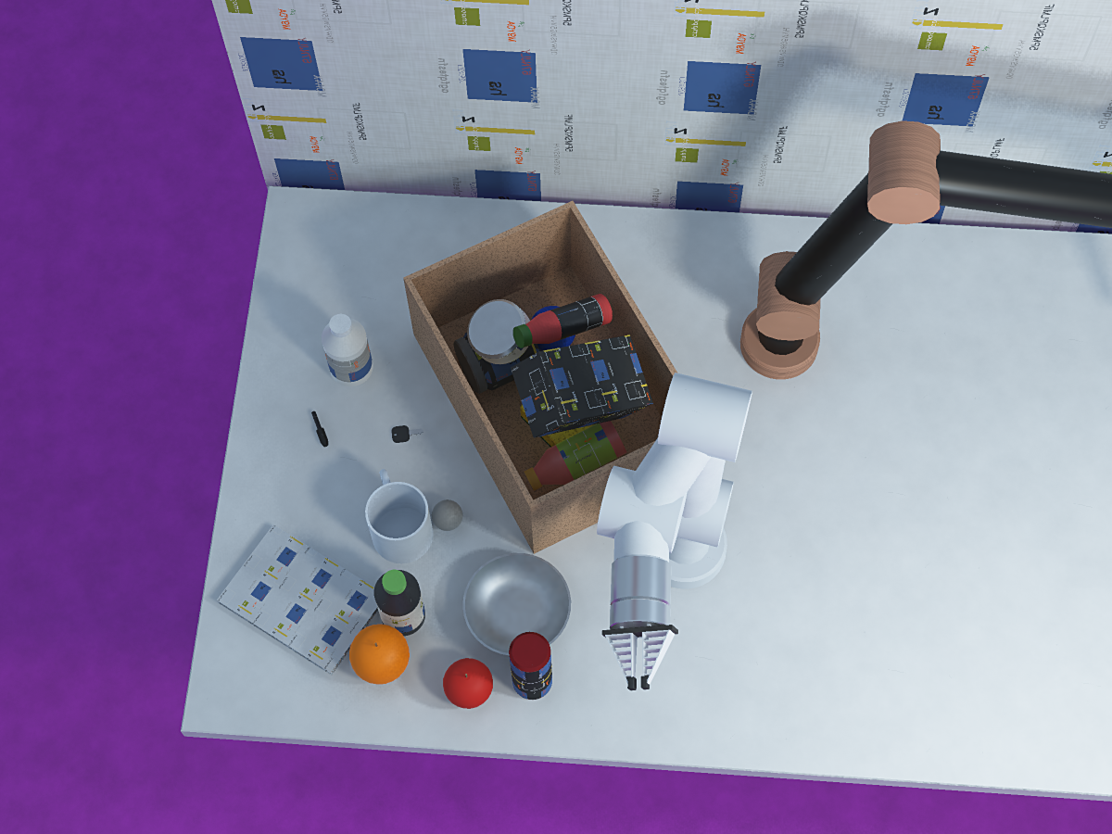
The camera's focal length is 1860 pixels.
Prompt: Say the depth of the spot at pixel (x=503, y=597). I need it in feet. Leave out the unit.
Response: 8.2

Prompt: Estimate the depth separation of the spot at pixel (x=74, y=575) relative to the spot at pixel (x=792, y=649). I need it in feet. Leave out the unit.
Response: 2.5

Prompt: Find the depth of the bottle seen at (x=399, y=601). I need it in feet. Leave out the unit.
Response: 7.8

